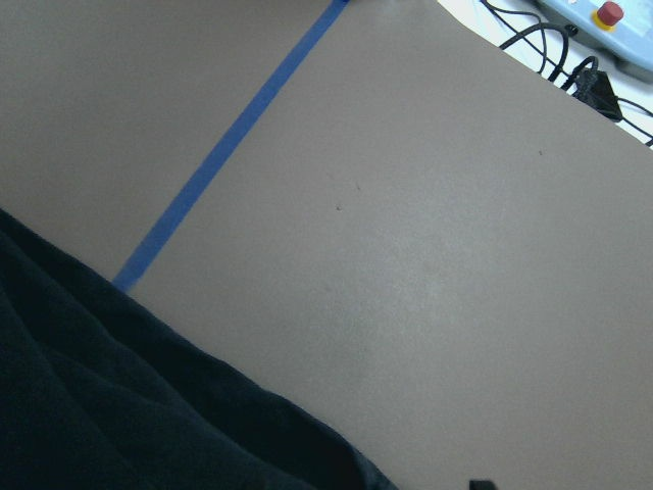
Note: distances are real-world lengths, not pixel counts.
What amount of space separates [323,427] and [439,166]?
18.4cm

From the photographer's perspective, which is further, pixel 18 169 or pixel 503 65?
pixel 503 65

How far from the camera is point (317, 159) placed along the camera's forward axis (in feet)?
0.942

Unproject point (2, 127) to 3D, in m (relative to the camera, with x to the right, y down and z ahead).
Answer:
(-0.162, -0.058, 0.234)

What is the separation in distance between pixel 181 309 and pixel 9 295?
0.071 metres

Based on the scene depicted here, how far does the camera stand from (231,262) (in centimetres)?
24.5

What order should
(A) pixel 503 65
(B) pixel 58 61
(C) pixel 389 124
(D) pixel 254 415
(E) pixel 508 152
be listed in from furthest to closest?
(A) pixel 503 65 → (E) pixel 508 152 → (C) pixel 389 124 → (B) pixel 58 61 → (D) pixel 254 415

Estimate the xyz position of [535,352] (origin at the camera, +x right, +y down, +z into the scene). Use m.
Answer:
(0.125, 0.066, 0.284)

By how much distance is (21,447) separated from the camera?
0.563 feet

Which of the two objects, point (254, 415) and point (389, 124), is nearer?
point (254, 415)

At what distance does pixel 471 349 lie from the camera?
271 millimetres

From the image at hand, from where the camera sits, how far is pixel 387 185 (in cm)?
29.6

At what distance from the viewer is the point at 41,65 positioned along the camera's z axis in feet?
0.832

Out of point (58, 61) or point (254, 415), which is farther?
point (58, 61)

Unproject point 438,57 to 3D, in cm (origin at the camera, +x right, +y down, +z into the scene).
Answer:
(8.4, -14.1, 35.7)

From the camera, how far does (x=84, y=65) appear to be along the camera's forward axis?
261 millimetres

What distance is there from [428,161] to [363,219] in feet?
0.227

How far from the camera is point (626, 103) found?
23.44 inches

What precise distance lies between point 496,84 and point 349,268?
0.208 m

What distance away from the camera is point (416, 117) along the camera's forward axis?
326mm

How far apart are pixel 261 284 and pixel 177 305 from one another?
43 millimetres

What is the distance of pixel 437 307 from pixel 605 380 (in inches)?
4.75

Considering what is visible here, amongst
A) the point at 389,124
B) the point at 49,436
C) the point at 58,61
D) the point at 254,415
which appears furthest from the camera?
the point at 389,124
